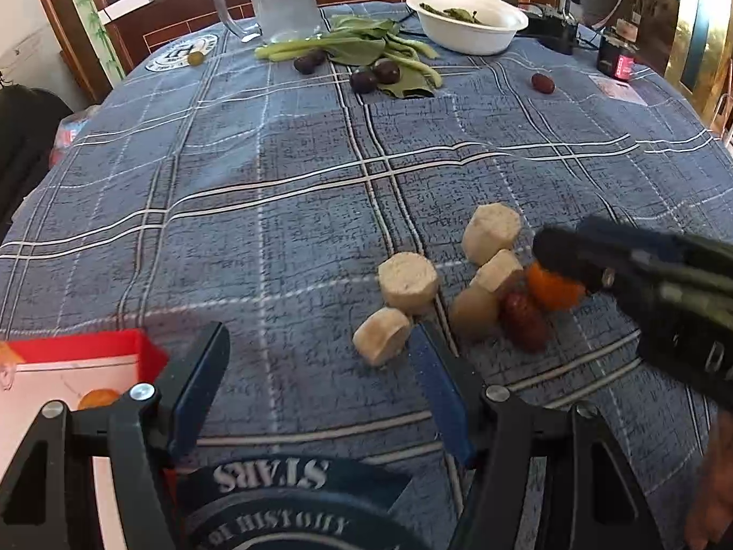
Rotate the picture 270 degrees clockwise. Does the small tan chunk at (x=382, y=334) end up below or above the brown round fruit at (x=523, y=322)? below
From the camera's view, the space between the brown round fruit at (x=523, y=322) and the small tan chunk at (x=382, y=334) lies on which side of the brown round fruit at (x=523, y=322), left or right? left
